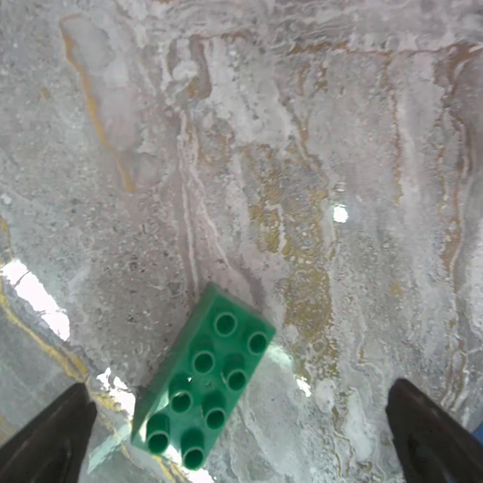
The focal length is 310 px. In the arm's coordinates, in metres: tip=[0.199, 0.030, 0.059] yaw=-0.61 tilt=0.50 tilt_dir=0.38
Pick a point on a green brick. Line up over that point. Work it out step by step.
Green brick: at (185, 405)
Going straight down, the gripper lands at: (219, 349)
Error right in the picture ≈ -0.014 m
Error up in the picture ≈ -0.018 m
Picture right, in the arm's axes = (cos(yaw), sin(yaw)) = (cos(-0.61), sin(-0.61)) = (0.820, -0.573)
Picture up, in the arm's axes = (-sin(yaw), cos(yaw)) = (0.573, 0.820)
Move = error right * picture right + error up * picture up = -0.014 * (0.820, -0.573) + (-0.018) * (0.573, 0.820) = (-0.022, -0.007) m
Goal = tip + move = (0.199, 0.030) + (-0.022, -0.007) = (0.177, 0.023) m
Length of the move = sqrt((-0.022)^2 + (-0.007)^2) = 0.023 m
Lined up before moving (within 0.02 m)? 0.023 >= 0.02, so no
